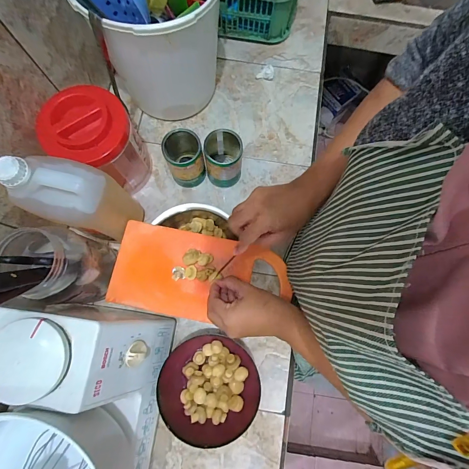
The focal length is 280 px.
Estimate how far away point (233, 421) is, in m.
0.445
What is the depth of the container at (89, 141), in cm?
52.3
